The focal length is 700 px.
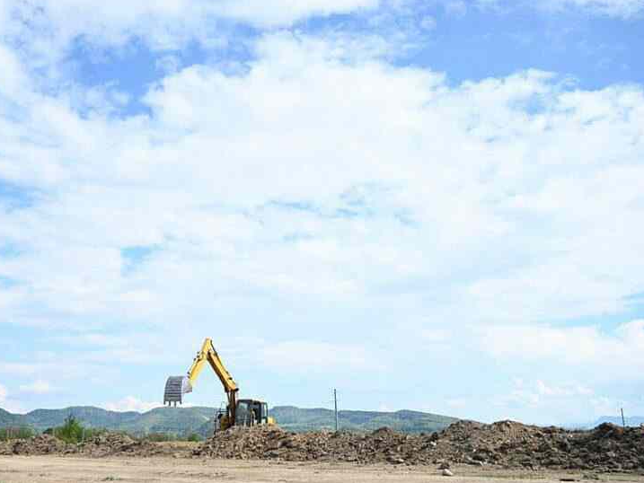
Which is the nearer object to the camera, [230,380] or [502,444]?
[502,444]

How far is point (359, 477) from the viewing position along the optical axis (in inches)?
975

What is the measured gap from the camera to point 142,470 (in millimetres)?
28516

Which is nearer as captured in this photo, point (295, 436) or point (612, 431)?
point (612, 431)

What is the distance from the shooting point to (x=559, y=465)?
92.8 ft

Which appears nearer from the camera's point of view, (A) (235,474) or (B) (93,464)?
(A) (235,474)

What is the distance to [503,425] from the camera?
35.3 m

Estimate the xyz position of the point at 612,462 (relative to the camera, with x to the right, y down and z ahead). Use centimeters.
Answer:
(1097, 846, 2785)

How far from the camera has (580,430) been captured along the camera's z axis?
35315 millimetres

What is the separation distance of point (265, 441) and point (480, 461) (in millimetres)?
13682

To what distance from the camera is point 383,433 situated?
37597mm

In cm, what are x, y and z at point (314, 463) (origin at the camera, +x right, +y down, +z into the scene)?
(-39, 1046, 3296)

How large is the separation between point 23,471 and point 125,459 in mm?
12870

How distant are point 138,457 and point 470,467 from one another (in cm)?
1964

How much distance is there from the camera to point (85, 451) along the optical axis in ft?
138

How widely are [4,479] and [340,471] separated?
12.7 m

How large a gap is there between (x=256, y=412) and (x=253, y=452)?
8.13 meters

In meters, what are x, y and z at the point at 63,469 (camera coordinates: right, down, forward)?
(-10.52, 9.32, 27.63)

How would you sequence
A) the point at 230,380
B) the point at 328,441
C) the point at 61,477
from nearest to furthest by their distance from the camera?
the point at 61,477, the point at 328,441, the point at 230,380

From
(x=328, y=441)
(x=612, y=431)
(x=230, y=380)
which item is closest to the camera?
(x=612, y=431)

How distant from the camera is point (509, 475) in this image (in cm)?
2521

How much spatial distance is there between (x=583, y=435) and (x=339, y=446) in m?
11.6

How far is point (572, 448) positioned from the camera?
30251 mm
